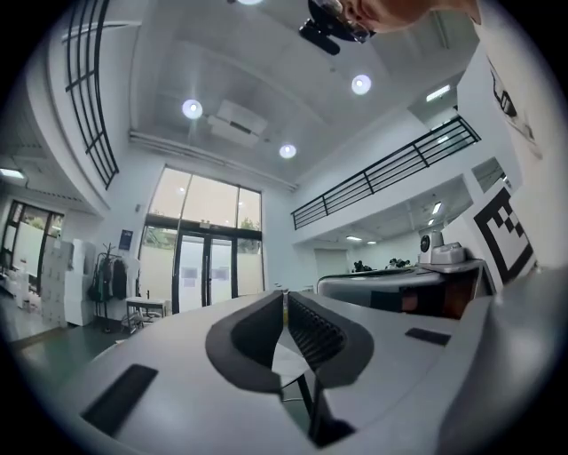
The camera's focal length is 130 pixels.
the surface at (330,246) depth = 6.1 meters.
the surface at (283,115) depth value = 3.5 meters.
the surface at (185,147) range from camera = 3.2 meters.
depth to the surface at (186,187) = 3.5 meters.
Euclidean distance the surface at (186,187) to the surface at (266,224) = 2.9 meters.
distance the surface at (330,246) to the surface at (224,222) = 4.7 meters.
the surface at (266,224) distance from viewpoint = 4.7 meters.
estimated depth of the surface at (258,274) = 4.3 meters.
